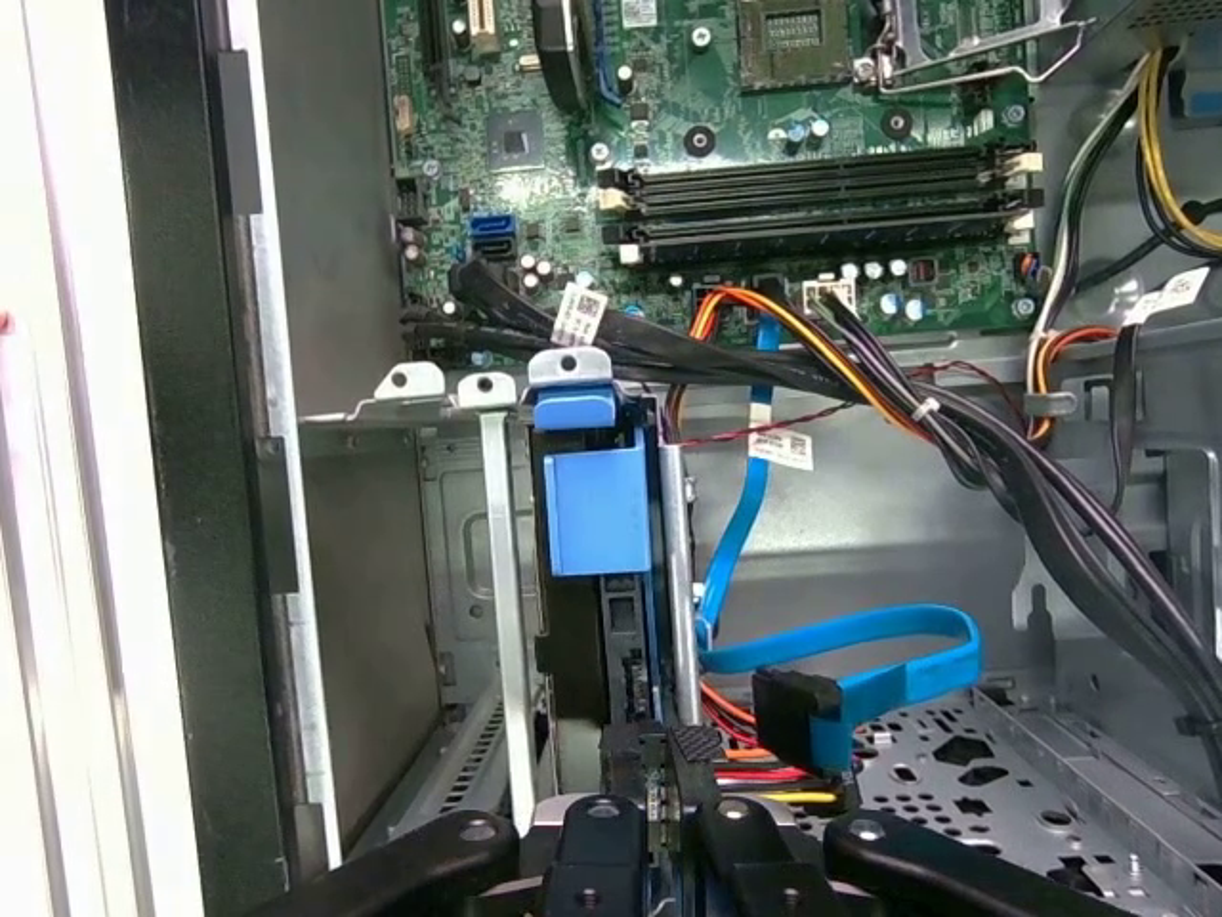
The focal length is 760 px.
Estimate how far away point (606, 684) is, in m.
0.168
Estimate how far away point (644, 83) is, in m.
0.294
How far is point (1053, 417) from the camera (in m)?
0.268
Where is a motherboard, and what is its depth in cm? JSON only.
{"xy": [642, 151], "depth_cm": 29.4}
